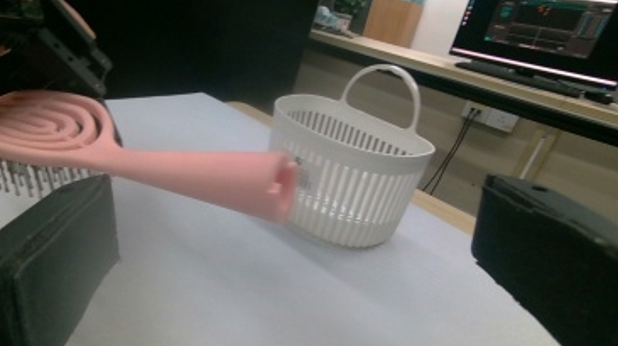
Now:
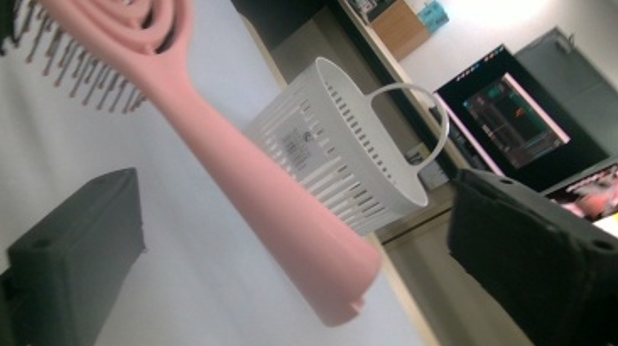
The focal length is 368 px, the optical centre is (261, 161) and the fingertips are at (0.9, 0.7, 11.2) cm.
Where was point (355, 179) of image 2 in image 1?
[352, 170]
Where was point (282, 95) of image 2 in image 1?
[272, 137]
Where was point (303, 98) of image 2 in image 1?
[280, 134]
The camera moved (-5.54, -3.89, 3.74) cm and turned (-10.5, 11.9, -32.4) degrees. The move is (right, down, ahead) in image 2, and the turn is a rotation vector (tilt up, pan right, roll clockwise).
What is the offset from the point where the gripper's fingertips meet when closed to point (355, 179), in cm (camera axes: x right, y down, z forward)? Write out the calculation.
In image 1: (352, 170)
Lens distortion: small
Without the rotation = (352, 170) rotated by (10.5, -11.9, 32.4) degrees = (278, 132)
Shift in x = 278 - 355 = -77 px
Pixels from centre = 278 - 261 = 17 px
Depth = (focal length × move right - pixels from centre × move ahead) / shift = (368 × (-5.54) - 17 × 3.74) / (-77) = (-2038.72 - 63.58) / (-77) = -2102.3 / (-77) = 27.3 cm
Right of the camera = (x - centre x) × depth / focal length = (355 - 261) × 27.3 / 368 = 7.0 cm
Down from the camera = (y - centre y) × depth / focal length = (179 - 161) × 27.3 / 368 = 1.3 cm
Offset = (right, down, depth) - fingertips = (7.0, 1.3, 27.3) - (0.9, 0.7, 11.2) = (6.1, 0.6, 16.1) cm
Between the fingers? no
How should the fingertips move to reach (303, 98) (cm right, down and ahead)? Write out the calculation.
In image 1: (280, 134)
Lens distortion: small
Without the rotation = (280, 134) rotated by (10.5, -11.9, 32.4) degrees = (238, 61)
Shift in x = 238 - 303 = -65 px
Pixels from centre = 238 - 261 = -23 px
Depth = (focal length × move right - pixels from centre × move ahead) / shift = (368 × (-5.54) - (-23) × 3.74) / (-65) = (-2038.72 - (-86.02)) / (-65) = -1952.7 / (-65) = 30.0 cm
Right of the camera = (x - centre x) × depth / focal length = (303 - 261) × 30.0 / 368 = 3.4 cm
Down from the camera = (y - centre y) × depth / focal length = (98 - 161) × 30.0 / 368 = -5.1 cm
Offset = (right, down, depth) - fingertips = (3.4, -5.1, 30.0) - (0.9, 0.7, 11.2) = (2.5, -5.8, 18.8) cm
Between the fingers? no
